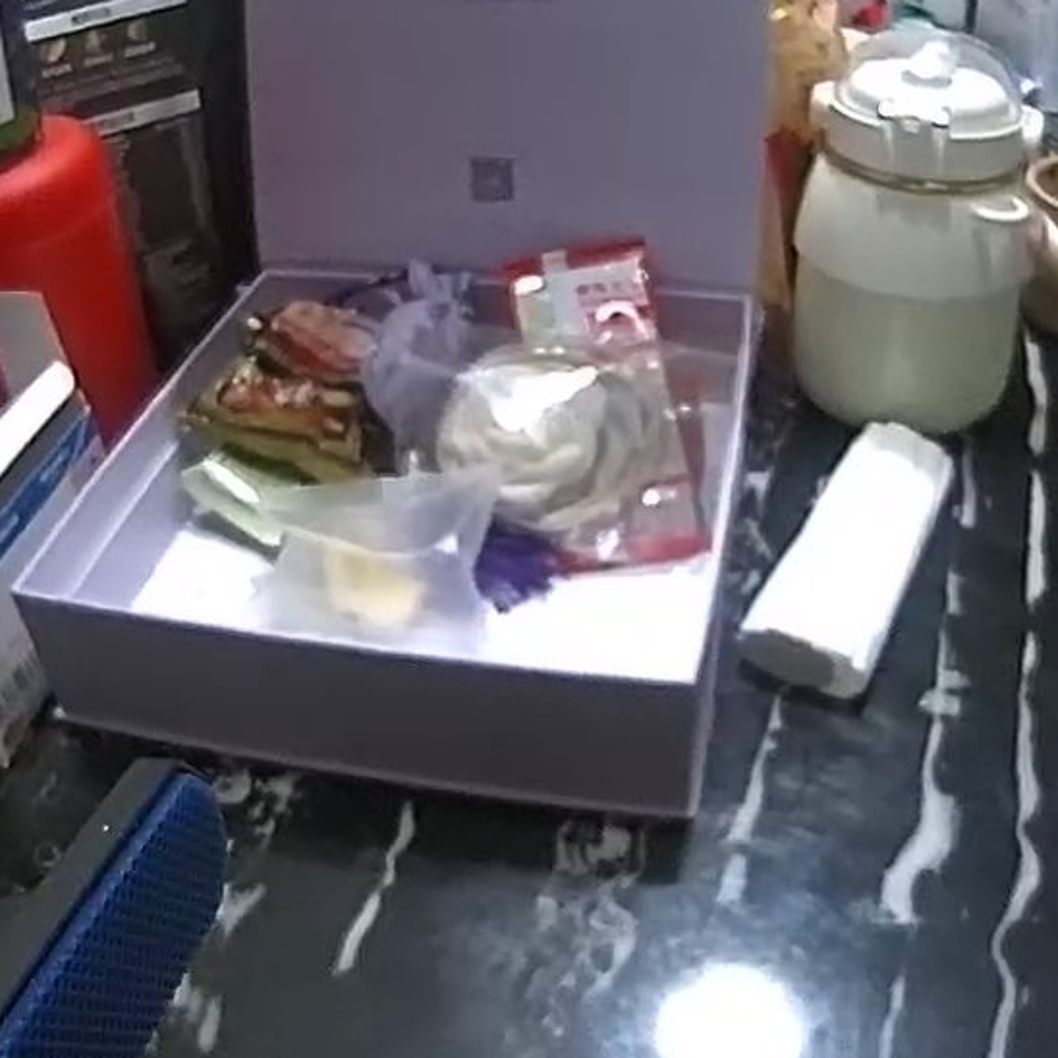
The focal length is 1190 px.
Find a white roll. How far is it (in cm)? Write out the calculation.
Pixel: (846, 560)
Opposite edges: (796, 537), (910, 585)
Apparent size = sqrt((910 - 796)^2 + (585 - 537)^2) = 124 px
True size ≈ 4.3 cm
Distance from the camera = focal length * true size / apparent size = 1190 * 4.3 / 124 = 41.3 cm
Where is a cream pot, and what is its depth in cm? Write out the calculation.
Pixel: (918, 271)
Opposite edges: (916, 427), (963, 40)
Apparent size = sqrt((963 - 916)^2 + (427 - 40)^2) = 390 px
True size ≈ 15.8 cm
Distance from the camera = focal length * true size / apparent size = 1190 * 15.8 / 390 = 48.2 cm
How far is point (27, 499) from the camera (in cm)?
35.6
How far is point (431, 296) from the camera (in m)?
0.47
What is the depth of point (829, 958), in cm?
30.1
